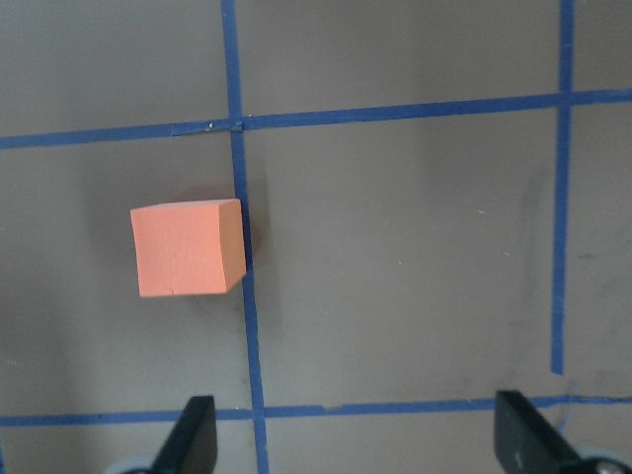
Along the tool axis, the orange block sits beyond the tool tip by 14.5 centimeters.
The gripper, to aim squarely at the orange block, must move in the image up.
To line the gripper up with the orange block, it needs to move 9.7 centimeters to the left.
